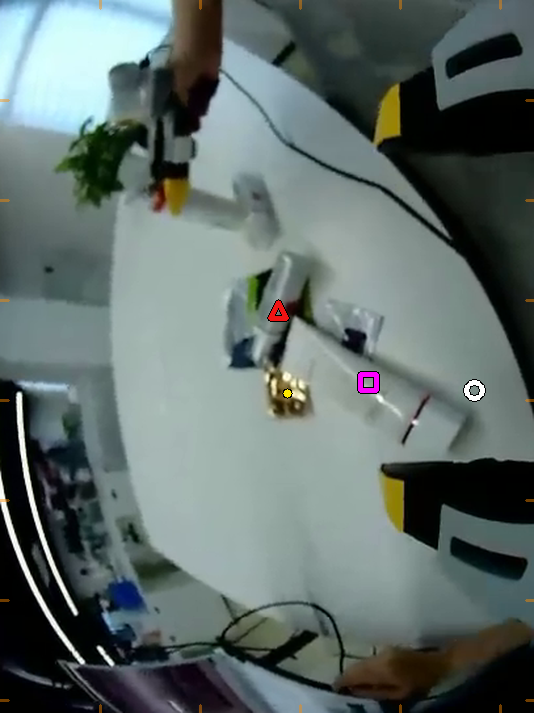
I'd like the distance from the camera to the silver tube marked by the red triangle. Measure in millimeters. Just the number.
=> 277
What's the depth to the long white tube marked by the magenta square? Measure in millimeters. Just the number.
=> 210
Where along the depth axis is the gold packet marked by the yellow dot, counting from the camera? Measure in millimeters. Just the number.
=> 307
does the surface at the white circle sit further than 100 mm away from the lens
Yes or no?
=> yes
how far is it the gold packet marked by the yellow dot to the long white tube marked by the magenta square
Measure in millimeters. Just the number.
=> 113
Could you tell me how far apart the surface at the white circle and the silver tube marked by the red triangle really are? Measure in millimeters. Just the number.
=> 196
